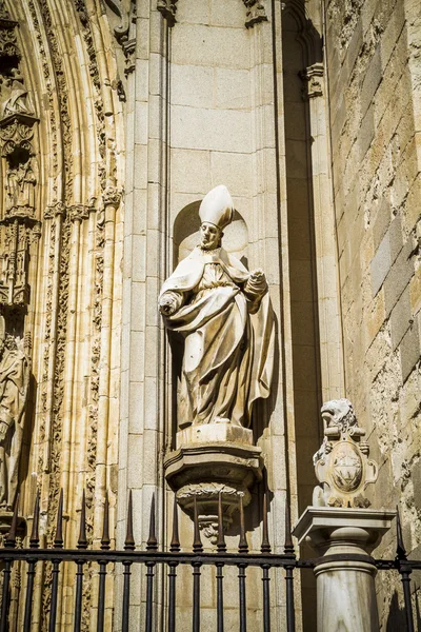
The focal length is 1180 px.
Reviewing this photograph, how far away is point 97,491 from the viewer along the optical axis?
1052 cm

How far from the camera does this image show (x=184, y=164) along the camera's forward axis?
1010cm

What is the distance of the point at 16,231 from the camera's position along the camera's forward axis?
40.1ft

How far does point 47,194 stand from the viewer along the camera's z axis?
40.8 ft

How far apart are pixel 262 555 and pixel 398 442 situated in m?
2.50

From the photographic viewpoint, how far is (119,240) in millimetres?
11602

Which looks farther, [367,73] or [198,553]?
[367,73]

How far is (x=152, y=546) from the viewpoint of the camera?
6.57 m

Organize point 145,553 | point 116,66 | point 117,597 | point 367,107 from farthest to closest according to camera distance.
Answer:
point 116,66 > point 367,107 > point 117,597 > point 145,553

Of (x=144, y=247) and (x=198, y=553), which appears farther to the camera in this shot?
(x=144, y=247)

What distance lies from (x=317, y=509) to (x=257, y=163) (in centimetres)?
429

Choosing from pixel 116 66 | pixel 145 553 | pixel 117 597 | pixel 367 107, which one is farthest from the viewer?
pixel 116 66

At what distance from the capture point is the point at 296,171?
11203 mm

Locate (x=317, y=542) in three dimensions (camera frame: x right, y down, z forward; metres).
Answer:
(0.61, 1.30, 6.73)

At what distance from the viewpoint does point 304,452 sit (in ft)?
33.1

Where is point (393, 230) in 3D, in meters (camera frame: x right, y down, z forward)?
(1.43, -0.67, 9.23)

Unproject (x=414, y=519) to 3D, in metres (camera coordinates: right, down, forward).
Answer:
(1.43, 1.43, 8.26)

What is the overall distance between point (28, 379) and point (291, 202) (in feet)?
10.1

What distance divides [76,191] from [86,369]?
1.96 m

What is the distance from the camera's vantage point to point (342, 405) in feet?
23.5

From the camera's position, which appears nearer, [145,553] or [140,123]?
[145,553]

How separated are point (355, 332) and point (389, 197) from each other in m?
1.34

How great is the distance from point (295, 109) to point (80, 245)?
2548 millimetres
